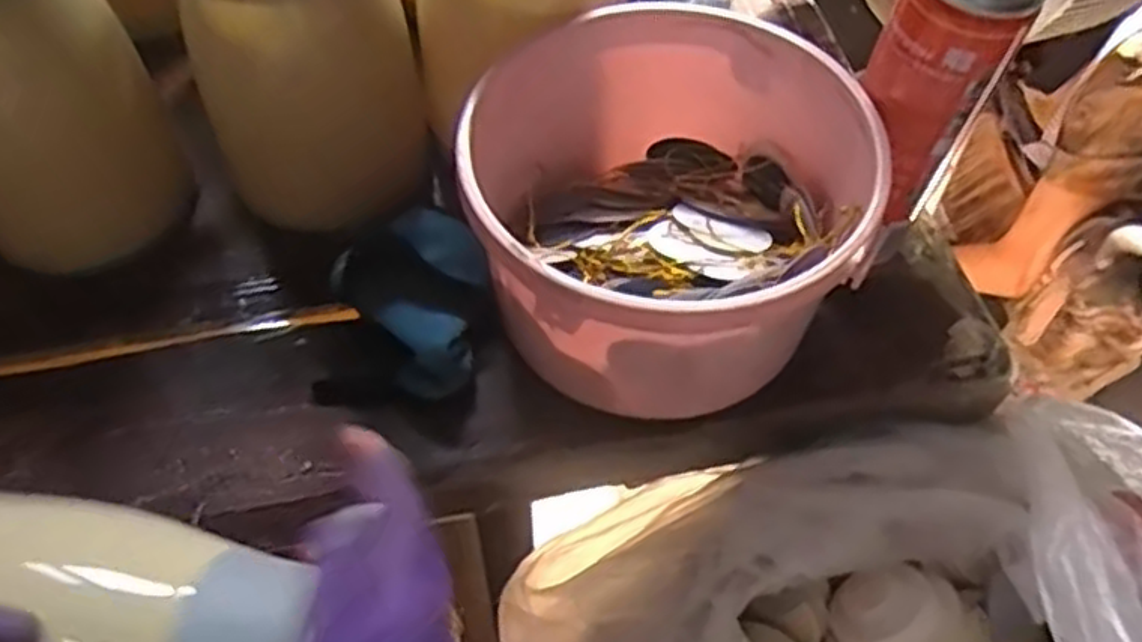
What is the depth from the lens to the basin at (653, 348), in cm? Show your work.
Edge pixels: (456, 182), (891, 182)
Real size across the view ≈ 24.4 cm
Size in pixels = 891 - 456 = 435 px
Focal length ≈ 920 px
Distance = focal length * real size / size in pixels = 920 * 24.4 / 435 = 51.6 cm
